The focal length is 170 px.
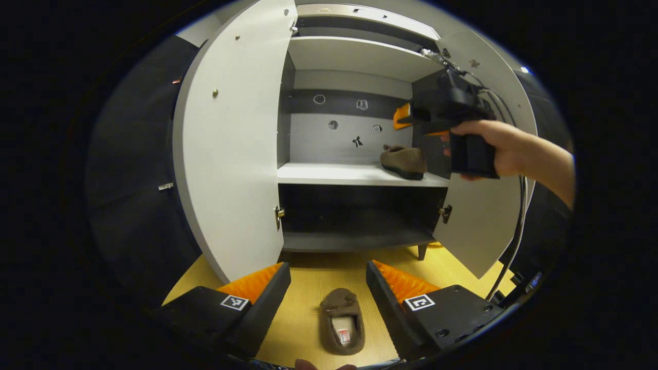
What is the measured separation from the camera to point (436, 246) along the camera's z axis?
51.0 centimetres

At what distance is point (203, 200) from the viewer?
116 millimetres

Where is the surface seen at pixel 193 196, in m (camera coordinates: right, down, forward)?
(-0.112, 0.008, 0.102)

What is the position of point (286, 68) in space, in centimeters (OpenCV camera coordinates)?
(-12.7, -40.1, 35.6)

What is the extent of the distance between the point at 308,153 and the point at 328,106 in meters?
0.224

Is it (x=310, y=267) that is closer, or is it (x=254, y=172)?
(x=254, y=172)

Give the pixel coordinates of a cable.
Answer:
(517, 231)

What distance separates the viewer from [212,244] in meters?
0.124

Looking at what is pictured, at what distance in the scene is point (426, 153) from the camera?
50.3cm

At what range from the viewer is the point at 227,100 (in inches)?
4.97

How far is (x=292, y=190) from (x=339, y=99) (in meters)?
0.439

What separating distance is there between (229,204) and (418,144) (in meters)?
0.640

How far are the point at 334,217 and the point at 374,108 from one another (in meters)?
0.496

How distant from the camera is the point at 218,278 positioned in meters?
0.342

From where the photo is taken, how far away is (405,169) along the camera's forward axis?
0.362 meters

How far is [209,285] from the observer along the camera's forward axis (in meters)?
0.298

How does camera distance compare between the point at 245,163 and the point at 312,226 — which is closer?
the point at 245,163

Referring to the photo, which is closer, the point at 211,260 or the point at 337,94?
the point at 211,260
